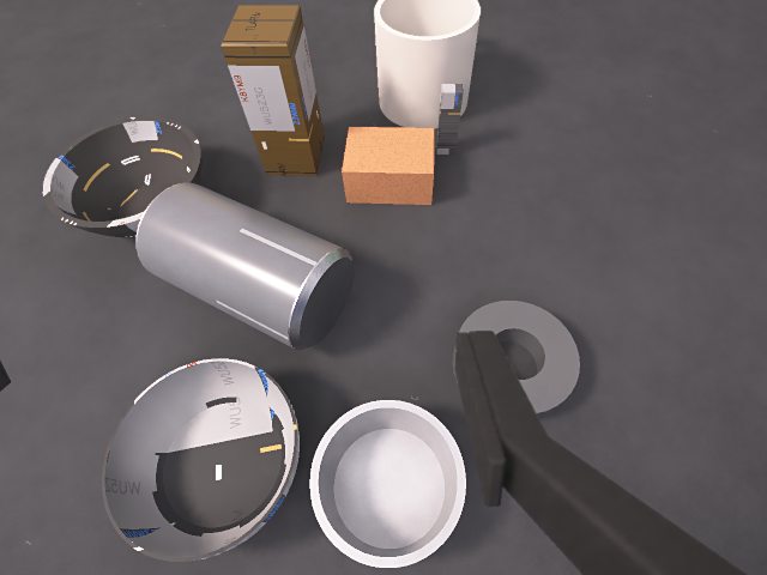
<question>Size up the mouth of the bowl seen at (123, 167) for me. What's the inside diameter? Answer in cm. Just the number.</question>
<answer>9.8</answer>
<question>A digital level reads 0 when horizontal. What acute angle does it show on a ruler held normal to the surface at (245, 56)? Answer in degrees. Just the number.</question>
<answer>0</answer>
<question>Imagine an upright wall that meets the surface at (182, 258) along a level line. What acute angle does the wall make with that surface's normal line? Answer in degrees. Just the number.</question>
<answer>46</answer>
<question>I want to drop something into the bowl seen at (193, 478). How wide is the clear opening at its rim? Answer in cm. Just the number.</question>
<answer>9.1</answer>
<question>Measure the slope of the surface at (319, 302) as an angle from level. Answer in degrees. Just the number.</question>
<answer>90</answer>
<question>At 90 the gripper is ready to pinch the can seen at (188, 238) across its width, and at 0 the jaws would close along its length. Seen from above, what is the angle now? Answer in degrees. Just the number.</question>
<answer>30</answer>
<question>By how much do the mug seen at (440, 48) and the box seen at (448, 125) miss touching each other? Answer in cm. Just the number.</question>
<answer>2.2</answer>
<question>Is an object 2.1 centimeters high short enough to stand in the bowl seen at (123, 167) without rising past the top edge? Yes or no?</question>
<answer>Yes</answer>
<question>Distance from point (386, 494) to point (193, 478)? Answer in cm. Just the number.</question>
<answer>10.4</answer>
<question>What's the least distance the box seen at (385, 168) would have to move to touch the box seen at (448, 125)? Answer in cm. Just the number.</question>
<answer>0.8</answer>
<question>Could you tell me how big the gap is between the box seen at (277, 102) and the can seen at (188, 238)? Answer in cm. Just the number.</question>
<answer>5.8</answer>
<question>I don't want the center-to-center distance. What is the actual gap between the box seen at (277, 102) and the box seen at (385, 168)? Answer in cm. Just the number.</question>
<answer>2.7</answer>
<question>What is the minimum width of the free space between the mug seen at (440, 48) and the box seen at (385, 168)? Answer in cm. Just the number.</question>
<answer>3.8</answer>
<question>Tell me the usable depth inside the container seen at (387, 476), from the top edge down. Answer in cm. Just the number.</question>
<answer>2.9</answer>
